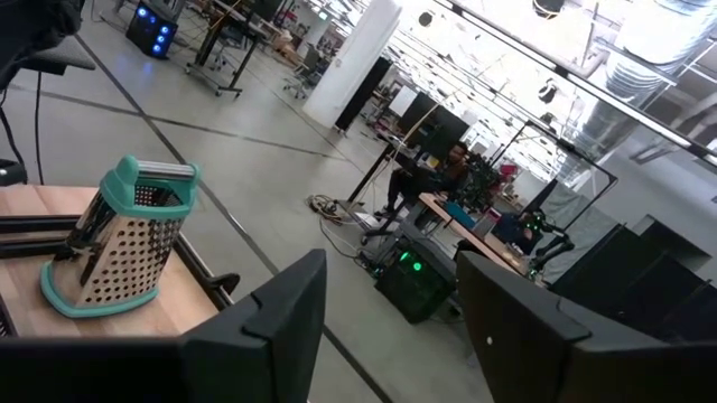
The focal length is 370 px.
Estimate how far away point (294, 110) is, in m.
6.66
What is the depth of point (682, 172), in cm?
479.0
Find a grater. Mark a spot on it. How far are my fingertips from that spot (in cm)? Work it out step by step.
Where the fingertips would meet: at (394, 265), depth ~ 10.9 cm
Grater: at (101, 275), depth ~ 51.8 cm
Ahead = object depth - fingertip depth = 51.8 - 10.9 = 40.9 cm
Right of the fingertips ~ -37.8 cm
Down from the fingertips ~ 8.5 cm
Straight-line distance = sqrt(ahead**2 + right**2 + down**2) = sqrt(40.9**2 + (-37.8)**2 + 8.5**2) = 56.3 cm
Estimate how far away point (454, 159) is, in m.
3.59
